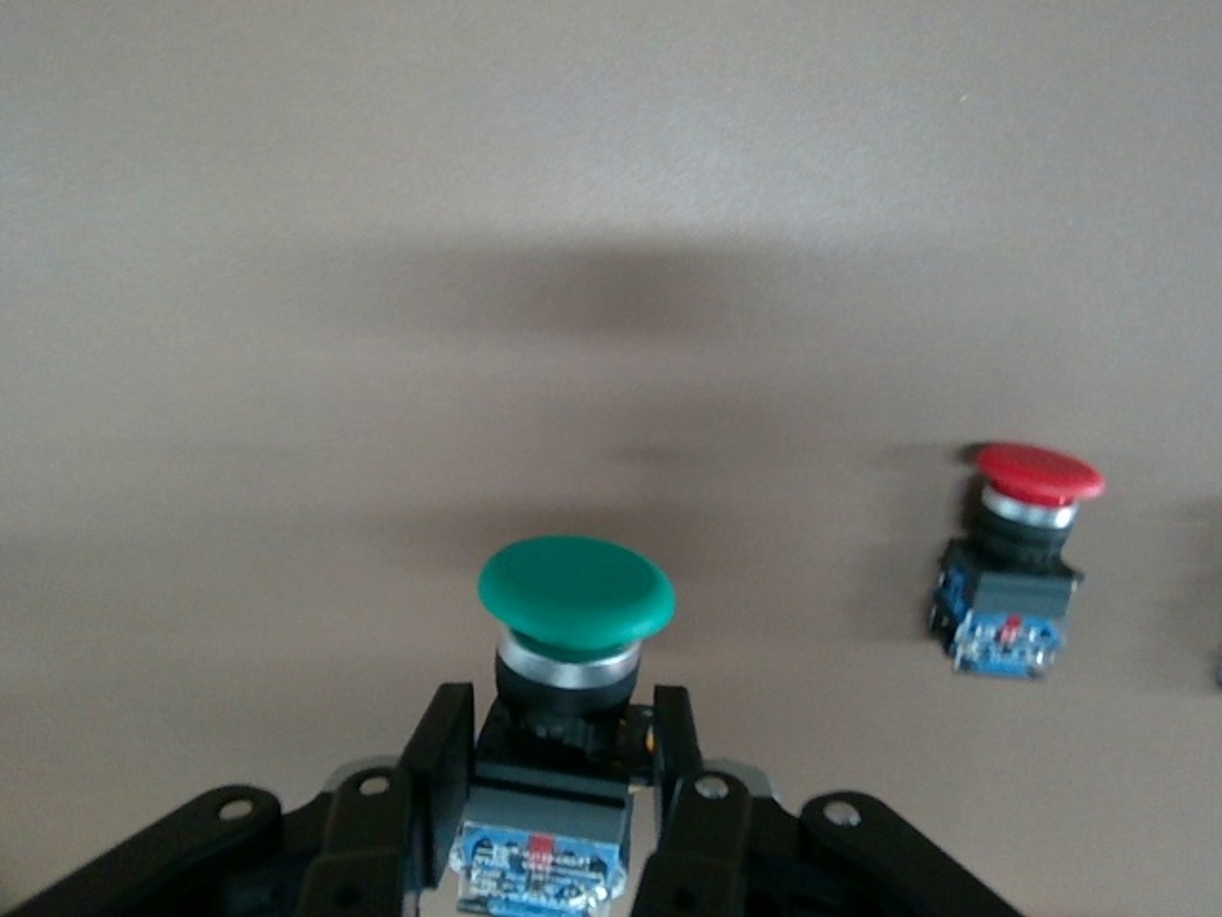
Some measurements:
**Starting at the green-capped button near (579, 593) in the picture, which horizontal direction leads toward the red-capped button near (1033, 476), left or right?**
right

**Sweeping your gaze from the left side of the picture, which of the red-capped button near (1033, 476) or the green-capped button near (579, 593) would you notice later?**
the red-capped button

**Suppose a cable pulls the red-capped button near (1033, 476) and the green-capped button near (579, 593) toward the lens at the same speed. Does the red-capped button near (1033, 476) arrive first?**
no

**If the green-capped button near (579, 593) is ranked as less distant from the camera than the red-capped button near (1033, 476), is that ranking wrong or correct?**
correct

